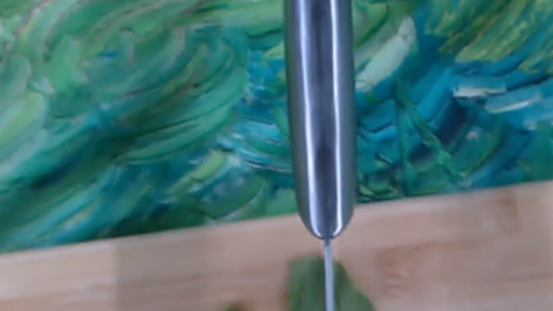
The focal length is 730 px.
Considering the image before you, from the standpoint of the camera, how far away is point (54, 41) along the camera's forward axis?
1.073ft

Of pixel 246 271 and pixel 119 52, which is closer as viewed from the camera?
pixel 246 271

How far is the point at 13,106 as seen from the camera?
323mm

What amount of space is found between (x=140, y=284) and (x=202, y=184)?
0.161 ft

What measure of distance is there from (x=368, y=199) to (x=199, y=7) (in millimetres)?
111

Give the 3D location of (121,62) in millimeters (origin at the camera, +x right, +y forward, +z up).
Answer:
(-67, 325, 40)

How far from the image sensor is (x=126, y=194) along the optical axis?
322 millimetres

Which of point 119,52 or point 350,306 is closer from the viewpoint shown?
point 350,306

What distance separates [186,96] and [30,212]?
0.08 metres

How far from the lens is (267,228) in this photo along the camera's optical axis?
1.004 ft

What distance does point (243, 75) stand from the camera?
323 millimetres

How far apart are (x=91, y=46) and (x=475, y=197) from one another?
0.580 feet

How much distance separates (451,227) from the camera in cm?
30.1

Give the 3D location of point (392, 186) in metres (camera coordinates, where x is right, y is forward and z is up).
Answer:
(0.051, 0.318, -0.014)

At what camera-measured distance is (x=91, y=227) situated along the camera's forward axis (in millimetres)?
322

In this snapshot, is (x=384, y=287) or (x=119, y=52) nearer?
(x=384, y=287)

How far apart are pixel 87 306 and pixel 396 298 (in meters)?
0.12

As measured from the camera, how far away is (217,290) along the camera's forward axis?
0.984ft

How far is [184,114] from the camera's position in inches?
12.68

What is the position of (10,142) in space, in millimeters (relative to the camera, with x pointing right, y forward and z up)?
(-111, 322, 5)

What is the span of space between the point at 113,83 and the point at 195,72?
3.6 cm
